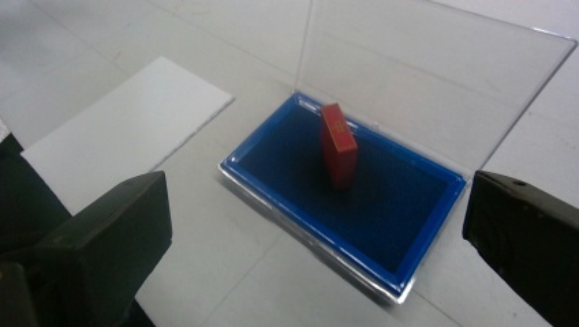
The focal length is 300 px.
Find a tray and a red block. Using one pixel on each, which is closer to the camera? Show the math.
Tray: at (410, 205), depth ≈ 17.1 cm
Red block: at (339, 146), depth ≈ 14.7 cm
Compare the depths: 14.7 < 17.1
Answer: red block
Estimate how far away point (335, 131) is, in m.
0.153
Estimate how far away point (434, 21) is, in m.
0.160
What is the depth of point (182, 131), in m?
0.239
